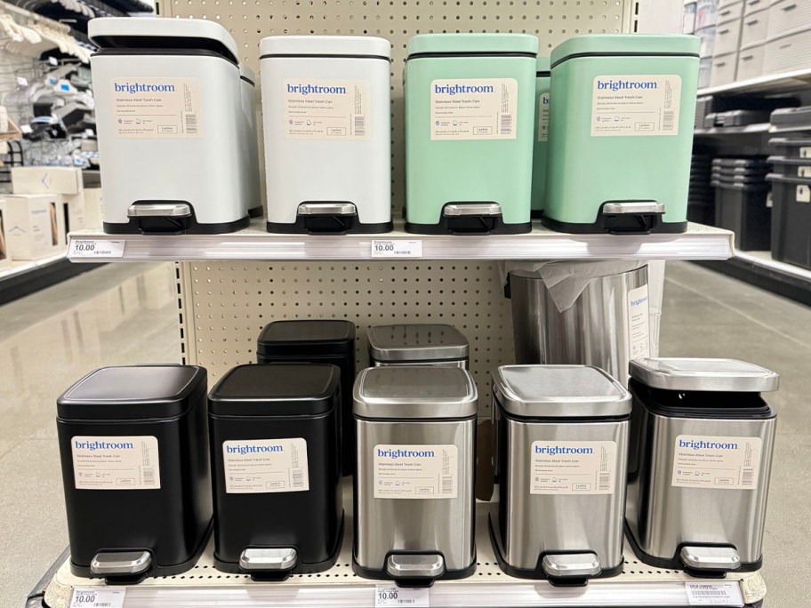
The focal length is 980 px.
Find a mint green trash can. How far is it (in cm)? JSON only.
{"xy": [469, 132], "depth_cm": 128.8}
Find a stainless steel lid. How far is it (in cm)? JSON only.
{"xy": [703, 375], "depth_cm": 132.3}
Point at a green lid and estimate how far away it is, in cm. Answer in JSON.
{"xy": [626, 44], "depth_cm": 126.5}
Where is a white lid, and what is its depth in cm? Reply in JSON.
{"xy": [158, 29], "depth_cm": 124.7}
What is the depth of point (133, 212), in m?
1.289
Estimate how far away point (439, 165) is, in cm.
130.1
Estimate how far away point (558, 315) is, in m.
1.558
